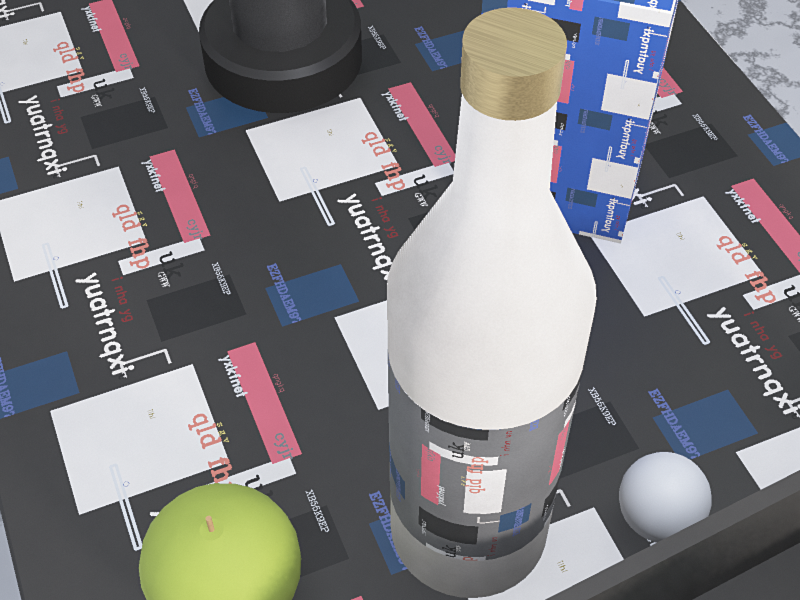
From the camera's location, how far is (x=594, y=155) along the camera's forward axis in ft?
2.115

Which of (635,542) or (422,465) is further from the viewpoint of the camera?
(635,542)

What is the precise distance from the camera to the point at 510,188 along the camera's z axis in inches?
14.67

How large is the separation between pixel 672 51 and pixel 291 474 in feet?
1.292

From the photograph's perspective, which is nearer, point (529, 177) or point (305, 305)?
point (529, 177)

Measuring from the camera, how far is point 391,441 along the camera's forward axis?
505 millimetres

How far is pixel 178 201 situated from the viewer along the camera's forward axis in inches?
28.09

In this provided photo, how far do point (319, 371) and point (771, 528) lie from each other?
9.50 inches

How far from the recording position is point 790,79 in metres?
1.661

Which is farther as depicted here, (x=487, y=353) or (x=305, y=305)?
(x=305, y=305)

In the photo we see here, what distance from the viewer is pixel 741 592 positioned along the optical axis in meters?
0.560

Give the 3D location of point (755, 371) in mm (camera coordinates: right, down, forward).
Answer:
(189, 38, 639)

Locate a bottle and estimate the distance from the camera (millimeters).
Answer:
(488, 327), 405 millimeters

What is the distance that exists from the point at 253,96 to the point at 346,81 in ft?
0.198

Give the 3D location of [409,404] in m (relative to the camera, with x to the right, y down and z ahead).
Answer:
(0.004, 0.040, 0.455)

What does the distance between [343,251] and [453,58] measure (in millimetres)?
178

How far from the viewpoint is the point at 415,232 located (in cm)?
42.6

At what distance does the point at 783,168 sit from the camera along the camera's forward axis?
729mm
